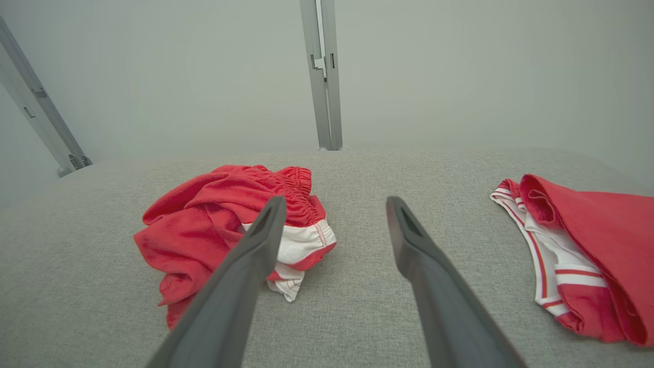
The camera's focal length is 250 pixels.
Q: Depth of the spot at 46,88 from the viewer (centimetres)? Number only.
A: 83.5
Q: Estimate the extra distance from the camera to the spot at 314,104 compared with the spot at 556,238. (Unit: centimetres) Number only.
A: 48.6
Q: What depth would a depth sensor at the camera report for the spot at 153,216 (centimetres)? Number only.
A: 23.0
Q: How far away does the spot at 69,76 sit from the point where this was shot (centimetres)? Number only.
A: 79.5
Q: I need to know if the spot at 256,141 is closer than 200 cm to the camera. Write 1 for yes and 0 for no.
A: 1
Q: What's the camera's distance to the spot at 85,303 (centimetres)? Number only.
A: 23.4
